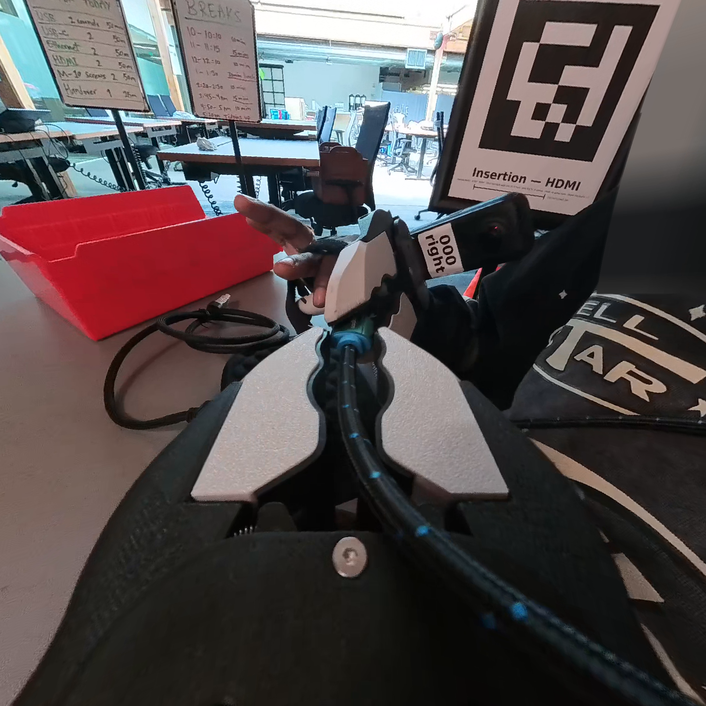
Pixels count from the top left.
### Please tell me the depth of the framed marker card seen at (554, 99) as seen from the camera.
~0.383 m

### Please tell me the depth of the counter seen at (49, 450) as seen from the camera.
~0.222 m

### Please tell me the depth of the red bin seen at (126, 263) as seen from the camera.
~0.314 m

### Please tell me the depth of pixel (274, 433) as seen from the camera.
~0.077 m

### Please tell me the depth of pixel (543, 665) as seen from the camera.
~0.039 m

